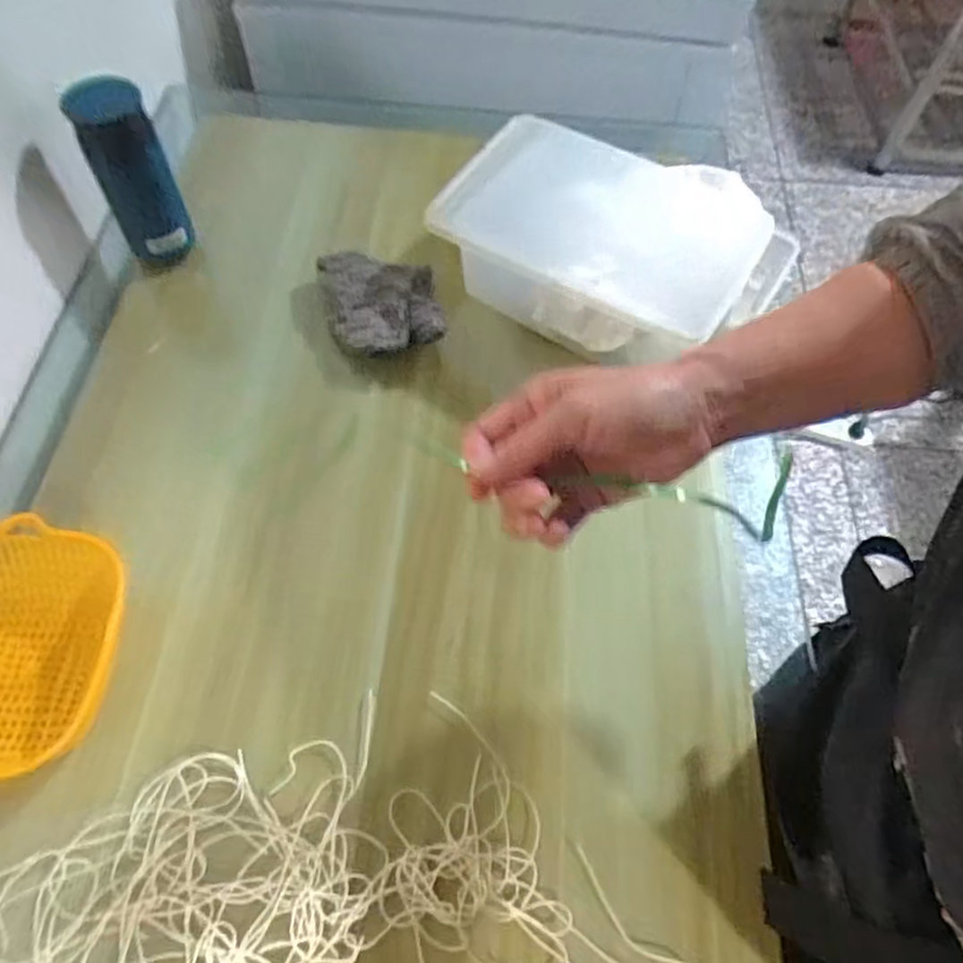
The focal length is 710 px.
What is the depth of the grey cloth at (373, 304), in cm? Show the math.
Opposite edges: (323, 304), (439, 304)
Real size ≈ 11.6 cm
Size in pixels = 439 − 323 = 116 px
Depth = focal length × real size ÷ size in pixels = 710 × 11.6 ÷ 116 = 71.0 cm
